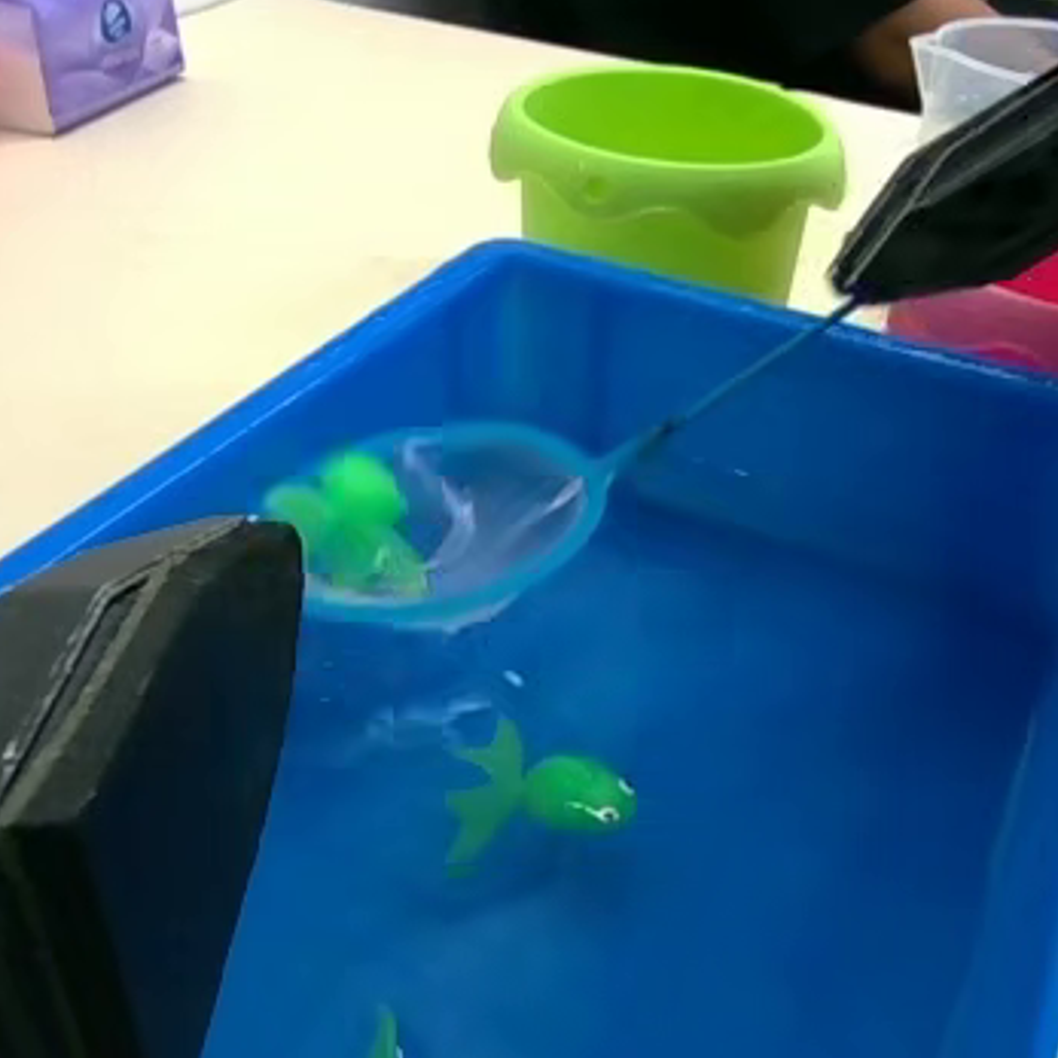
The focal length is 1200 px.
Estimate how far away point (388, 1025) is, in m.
0.213
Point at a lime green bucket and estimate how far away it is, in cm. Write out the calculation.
Location: (669, 169)
Endpoints: (495, 125), (830, 209)
Span in pixels = √((830 - 495)² + (209 - 125)²) = 345 px
Physical span ≈ 10.7 cm
Depth = focal length × physical span / span in pixels = 1200 × 10.7 / 345 = 37.2 cm
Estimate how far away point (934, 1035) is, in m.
0.217
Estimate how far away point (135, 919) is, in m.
0.064
